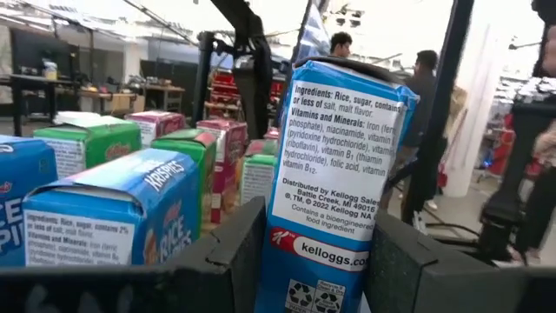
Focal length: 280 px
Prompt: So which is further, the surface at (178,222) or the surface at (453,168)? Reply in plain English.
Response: Given the surface at (178,222) and the surface at (453,168), the farther one from the lens is the surface at (453,168).

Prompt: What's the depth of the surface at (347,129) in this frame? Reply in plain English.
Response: Relative to the camera, the surface at (347,129) sits at a depth of 7.8 cm.

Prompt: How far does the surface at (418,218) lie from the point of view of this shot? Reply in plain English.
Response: The camera is separated from the surface at (418,218) by 68.5 cm.

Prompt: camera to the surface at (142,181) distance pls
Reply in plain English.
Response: The depth at the surface at (142,181) is 10.9 cm.

